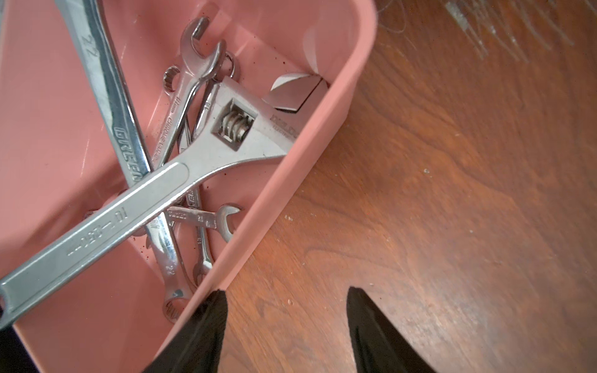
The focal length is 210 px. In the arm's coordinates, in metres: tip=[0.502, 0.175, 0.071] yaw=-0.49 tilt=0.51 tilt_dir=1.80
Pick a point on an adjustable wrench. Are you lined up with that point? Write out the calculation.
Adjustable wrench: pixel (144, 201)
Spot straight below the gripper: (320, 253)
Error right in the picture ~ -0.093 m
Error up in the picture ~ 0.038 m
Picture right, in the arm's axes = (cos(yaw), sin(yaw)) = (cos(-0.49), sin(-0.49)) = (0.882, -0.471)
Picture up, in the arm's axes = (-sin(yaw), cos(yaw)) = (0.471, 0.882)
Move = error right * picture right + error up * picture up = -0.093 * (0.882, -0.471) + 0.038 * (0.471, 0.882) = (-0.064, 0.077) m
Goal = tip + move = (0.502, 0.175) + (-0.064, 0.077) = (0.438, 0.252) m
Distance to move = sqrt((-0.064)**2 + 0.077**2) = 0.100 m
Lined up (within 0.02 m)? 0.100 >= 0.02, so no
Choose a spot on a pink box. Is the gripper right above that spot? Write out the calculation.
Pink box: pixel (100, 327)
Spot straight below the gripper: (320, 253)
Error right in the picture ~ -0.145 m
Error up in the picture ~ -0.050 m
Picture right, in the arm's axes = (cos(yaw), sin(yaw)) = (cos(-0.49), sin(-0.49)) = (0.882, -0.471)
Picture up, in the arm's axes = (-sin(yaw), cos(yaw)) = (0.471, 0.882)
Move = error right * picture right + error up * picture up = -0.145 * (0.882, -0.471) + (-0.050) * (0.471, 0.882) = (-0.151, 0.024) m
Goal = tip + move = (0.502, 0.175) + (-0.151, 0.024) = (0.351, 0.199) m
Distance to move = sqrt((-0.151)**2 + 0.024**2) = 0.153 m
Lined up (within 0.02 m)? 0.153 >= 0.02, so no
